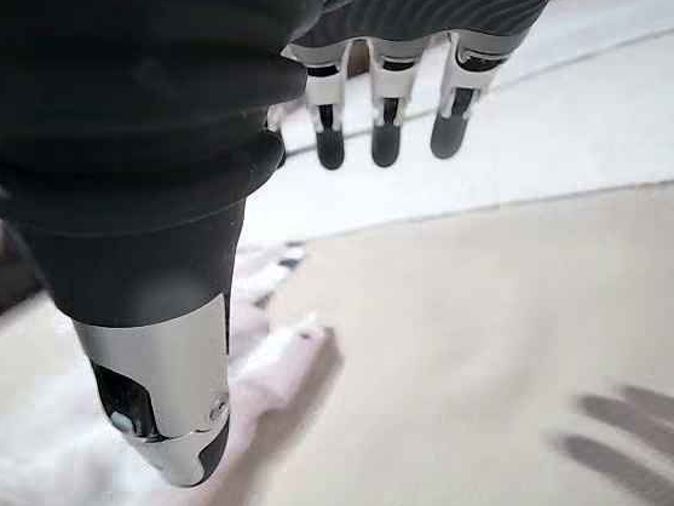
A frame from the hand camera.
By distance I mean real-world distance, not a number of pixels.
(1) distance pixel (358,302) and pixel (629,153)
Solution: 272mm.
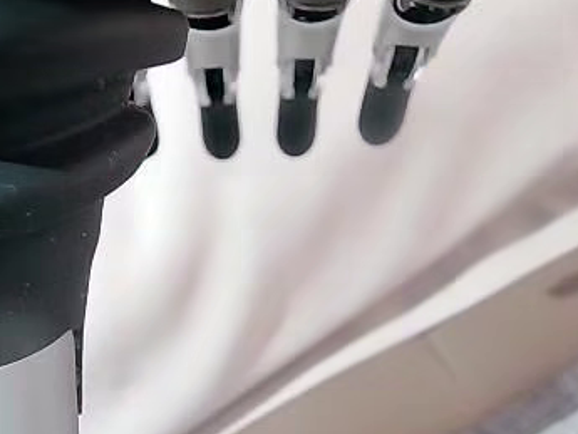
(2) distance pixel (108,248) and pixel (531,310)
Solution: 313mm.
